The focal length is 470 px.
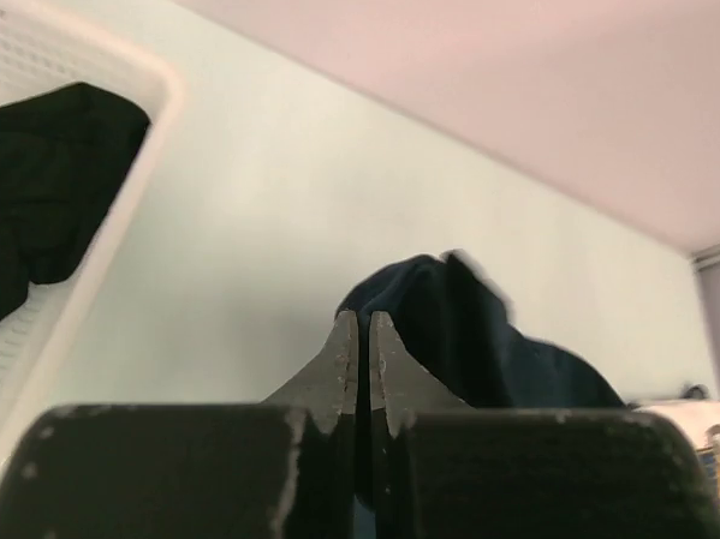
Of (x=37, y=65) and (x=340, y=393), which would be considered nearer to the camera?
(x=340, y=393)

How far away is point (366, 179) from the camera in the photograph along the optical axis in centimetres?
56.9

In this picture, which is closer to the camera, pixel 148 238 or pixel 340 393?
pixel 340 393

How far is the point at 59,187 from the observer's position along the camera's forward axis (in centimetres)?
36.3

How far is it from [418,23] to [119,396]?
1.625ft

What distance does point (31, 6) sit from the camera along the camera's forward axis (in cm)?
35.1

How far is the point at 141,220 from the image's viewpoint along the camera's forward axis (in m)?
0.433

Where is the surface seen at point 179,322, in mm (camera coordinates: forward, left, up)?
(424, 168, -49)

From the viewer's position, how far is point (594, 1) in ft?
1.573

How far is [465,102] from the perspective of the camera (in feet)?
2.049

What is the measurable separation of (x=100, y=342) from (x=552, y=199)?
648 mm

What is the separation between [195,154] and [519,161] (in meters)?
0.483

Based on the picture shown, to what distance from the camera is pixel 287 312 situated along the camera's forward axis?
0.472 meters

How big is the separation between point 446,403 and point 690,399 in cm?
82.5

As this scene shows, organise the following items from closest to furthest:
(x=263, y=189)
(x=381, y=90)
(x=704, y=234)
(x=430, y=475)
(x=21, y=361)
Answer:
(x=430, y=475), (x=21, y=361), (x=263, y=189), (x=381, y=90), (x=704, y=234)

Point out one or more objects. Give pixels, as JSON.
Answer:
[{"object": "navy cloth", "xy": [463, 336]}]

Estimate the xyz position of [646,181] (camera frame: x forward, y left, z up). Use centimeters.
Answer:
(72.4, -45.3, 14.0)

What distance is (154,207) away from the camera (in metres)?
0.441
